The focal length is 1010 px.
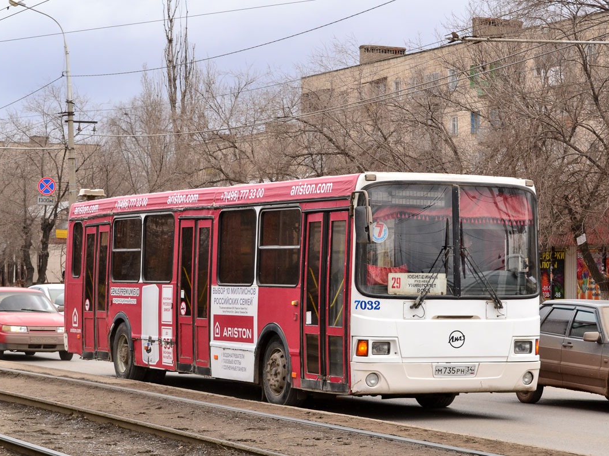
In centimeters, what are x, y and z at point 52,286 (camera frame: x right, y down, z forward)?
(-699, 164, 2811)

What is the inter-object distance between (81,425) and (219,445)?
255 centimetres

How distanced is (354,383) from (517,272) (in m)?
2.39

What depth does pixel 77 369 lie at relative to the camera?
19.5m

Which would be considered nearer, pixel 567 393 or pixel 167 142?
pixel 567 393

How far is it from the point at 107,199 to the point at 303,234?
6.14 meters

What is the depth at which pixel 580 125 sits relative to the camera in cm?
2388

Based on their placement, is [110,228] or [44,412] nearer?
[44,412]

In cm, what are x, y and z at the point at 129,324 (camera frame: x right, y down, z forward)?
(-277, 152, 1600)

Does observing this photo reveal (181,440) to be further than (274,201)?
No

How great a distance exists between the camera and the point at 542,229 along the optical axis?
2497 centimetres

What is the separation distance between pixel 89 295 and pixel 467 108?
1406 cm

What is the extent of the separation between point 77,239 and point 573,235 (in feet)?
48.2

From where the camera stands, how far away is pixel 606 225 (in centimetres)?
2453

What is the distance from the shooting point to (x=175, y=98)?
173 ft

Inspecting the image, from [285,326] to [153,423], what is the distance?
7.60 feet

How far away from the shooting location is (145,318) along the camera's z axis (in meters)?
15.4

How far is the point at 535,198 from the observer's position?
39.7 ft

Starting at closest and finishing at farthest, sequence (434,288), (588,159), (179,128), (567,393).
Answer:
(434,288)
(567,393)
(588,159)
(179,128)

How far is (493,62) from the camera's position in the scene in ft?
87.9

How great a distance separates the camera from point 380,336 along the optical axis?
10.9 metres

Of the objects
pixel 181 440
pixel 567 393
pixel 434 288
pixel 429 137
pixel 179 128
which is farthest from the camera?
pixel 179 128

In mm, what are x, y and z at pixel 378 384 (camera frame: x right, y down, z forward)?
(796, 1685, 10910)
